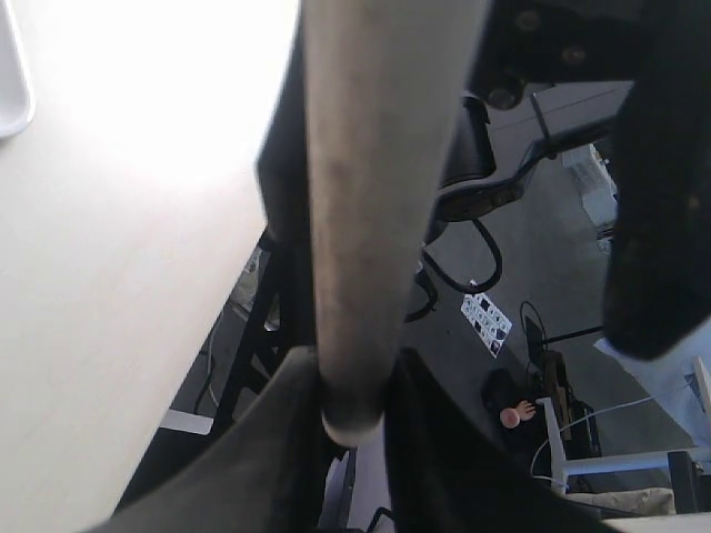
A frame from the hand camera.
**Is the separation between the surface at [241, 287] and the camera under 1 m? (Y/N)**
Y

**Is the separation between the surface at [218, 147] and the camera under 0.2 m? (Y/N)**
N

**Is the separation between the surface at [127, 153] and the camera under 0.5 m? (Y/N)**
Y

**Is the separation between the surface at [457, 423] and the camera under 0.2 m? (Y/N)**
Y

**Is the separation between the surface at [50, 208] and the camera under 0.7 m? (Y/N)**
Y

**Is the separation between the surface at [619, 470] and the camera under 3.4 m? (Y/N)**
Y

